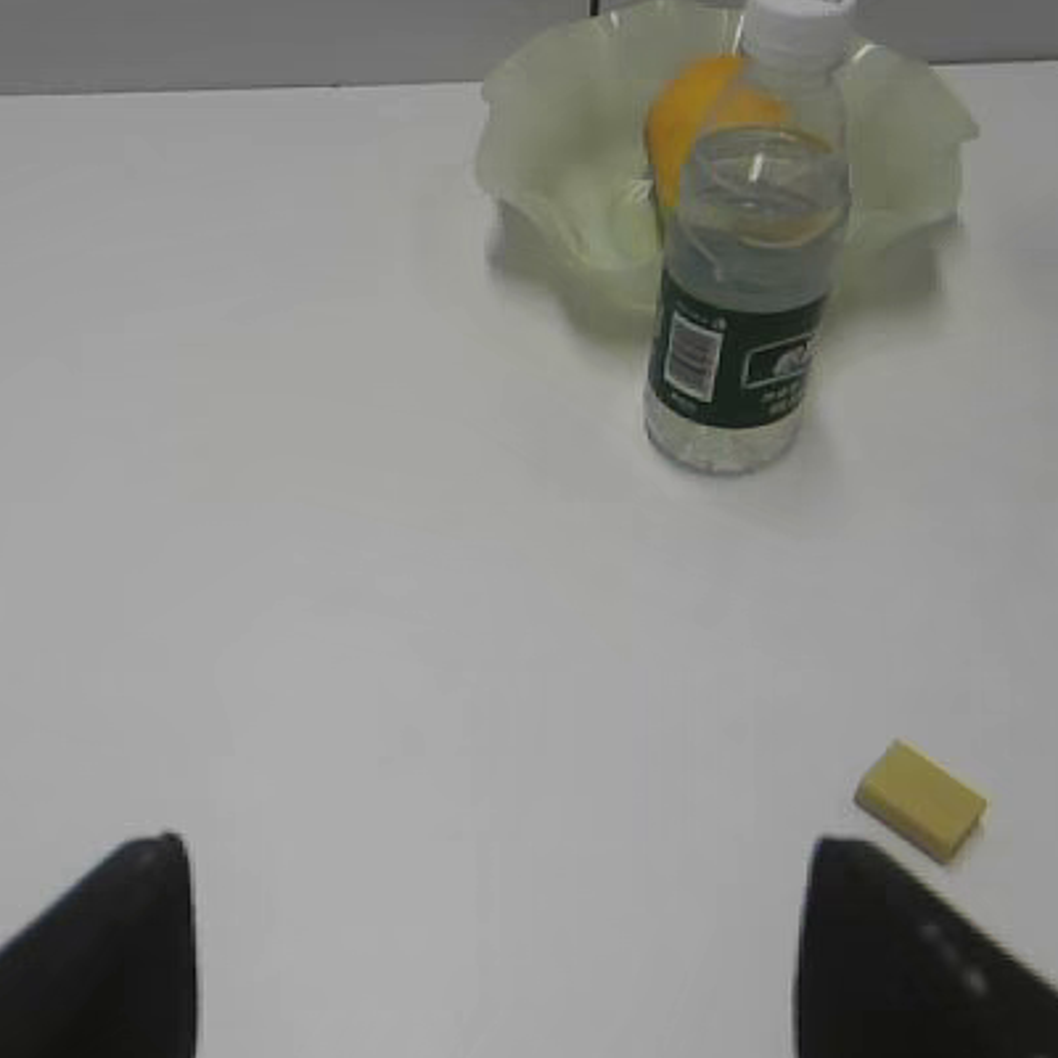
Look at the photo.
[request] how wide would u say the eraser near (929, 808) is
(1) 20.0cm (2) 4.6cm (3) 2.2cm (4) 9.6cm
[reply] 3
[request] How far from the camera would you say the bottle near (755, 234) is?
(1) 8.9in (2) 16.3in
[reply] 2
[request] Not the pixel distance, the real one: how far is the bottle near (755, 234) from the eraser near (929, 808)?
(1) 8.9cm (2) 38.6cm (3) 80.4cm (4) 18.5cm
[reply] 4
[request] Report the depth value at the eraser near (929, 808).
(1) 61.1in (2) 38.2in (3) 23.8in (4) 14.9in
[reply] 4
